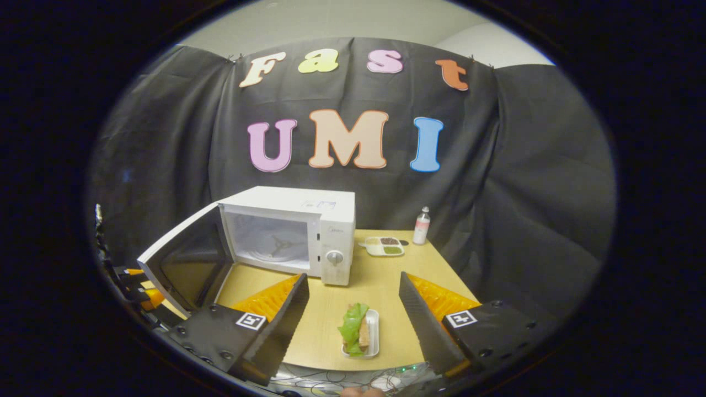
(1) Need the closer of point (421, 321) and point (301, 73) to the camera. Use a full sentence.
Solution: Between point (421, 321) and point (301, 73), the one closer to the camera is point (421, 321).
(2) Need the closer of point (248, 241) and point (254, 150) to the camera. Use a full sentence.
Solution: Between point (248, 241) and point (254, 150), the one closer to the camera is point (248, 241).
(3) Need the closer of point (374, 253) and point (375, 176) to the camera. Use a full sentence.
Solution: Between point (374, 253) and point (375, 176), the one closer to the camera is point (374, 253).
(4) Please tell me the depth of point (295, 197) as seen from the camera. Roughly is fine. Use a full sentence.
Solution: Point (295, 197) sits 60 cm from the camera.
(5) how far point (374, 253) from point (301, 73)
Roughly is fine. Use a full sentence.
Solution: The 3D distance between point (374, 253) and point (301, 73) comes to 106 cm.
